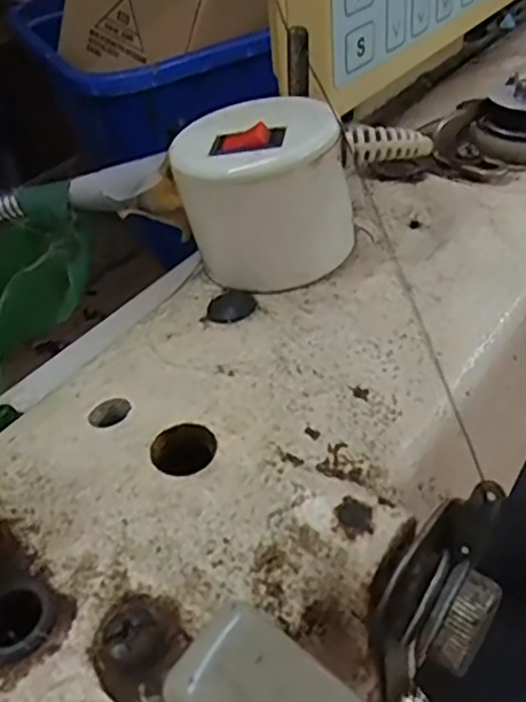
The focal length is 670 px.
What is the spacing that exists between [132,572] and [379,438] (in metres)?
0.048

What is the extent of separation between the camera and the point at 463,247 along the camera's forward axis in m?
0.156

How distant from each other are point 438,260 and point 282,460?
0.215ft

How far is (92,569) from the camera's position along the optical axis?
102mm

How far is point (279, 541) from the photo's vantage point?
10.6cm

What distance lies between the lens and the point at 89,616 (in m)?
0.097

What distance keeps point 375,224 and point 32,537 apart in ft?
0.340

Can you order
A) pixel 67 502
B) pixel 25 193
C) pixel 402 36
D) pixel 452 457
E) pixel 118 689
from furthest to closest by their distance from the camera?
pixel 402 36 > pixel 25 193 > pixel 452 457 > pixel 67 502 > pixel 118 689

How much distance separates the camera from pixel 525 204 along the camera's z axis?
169mm

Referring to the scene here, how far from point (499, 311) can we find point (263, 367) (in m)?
0.055

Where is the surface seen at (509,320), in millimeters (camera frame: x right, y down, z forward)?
(54, -7, 145)

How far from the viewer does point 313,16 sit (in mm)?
175

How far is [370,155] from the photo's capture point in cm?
14.0

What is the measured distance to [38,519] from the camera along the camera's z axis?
10.9 centimetres

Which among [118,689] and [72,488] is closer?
[118,689]

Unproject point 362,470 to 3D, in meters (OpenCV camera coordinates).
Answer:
(0.017, 0.021, 0.116)

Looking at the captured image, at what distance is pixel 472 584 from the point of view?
99 mm

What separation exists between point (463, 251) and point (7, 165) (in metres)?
2.334

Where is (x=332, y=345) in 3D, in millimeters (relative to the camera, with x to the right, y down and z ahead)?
(14, -1, 133)

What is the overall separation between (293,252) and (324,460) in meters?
0.047

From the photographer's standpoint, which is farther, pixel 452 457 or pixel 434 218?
pixel 434 218

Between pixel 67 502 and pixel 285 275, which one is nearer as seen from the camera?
pixel 67 502

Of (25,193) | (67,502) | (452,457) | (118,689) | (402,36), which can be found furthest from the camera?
(402,36)
